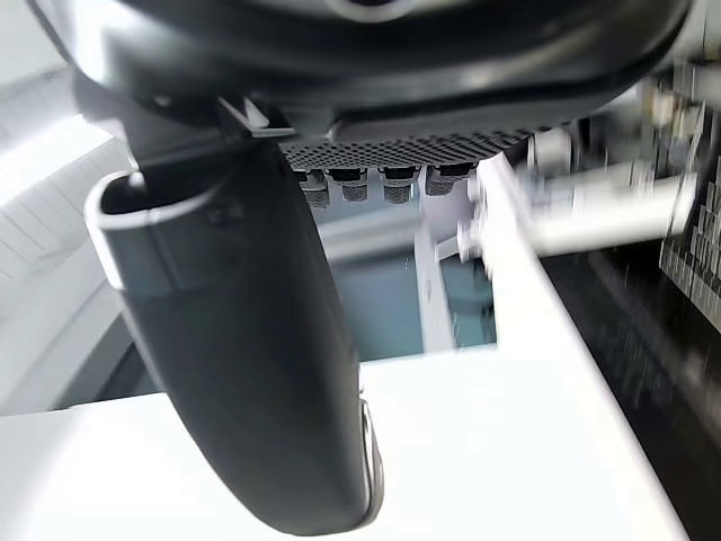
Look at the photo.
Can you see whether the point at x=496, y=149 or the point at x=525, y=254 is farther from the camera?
point at x=525, y=254
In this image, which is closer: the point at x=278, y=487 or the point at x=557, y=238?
point at x=278, y=487
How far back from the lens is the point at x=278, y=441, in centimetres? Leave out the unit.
6.5
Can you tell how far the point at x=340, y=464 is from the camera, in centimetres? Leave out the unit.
7.5
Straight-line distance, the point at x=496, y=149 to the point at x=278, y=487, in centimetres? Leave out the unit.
8.6
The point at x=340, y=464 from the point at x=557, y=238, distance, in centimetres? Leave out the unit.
81.2
